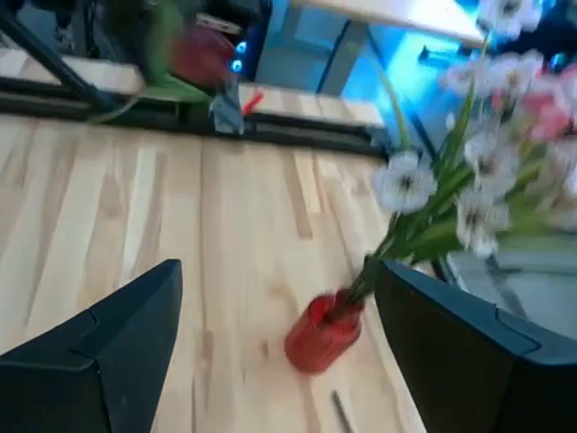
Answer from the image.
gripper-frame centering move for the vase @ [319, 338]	right 5.7 cm, down 20.0 cm
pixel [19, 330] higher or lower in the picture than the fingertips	lower
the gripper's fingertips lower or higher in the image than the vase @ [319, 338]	higher
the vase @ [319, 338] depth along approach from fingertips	22.6 cm
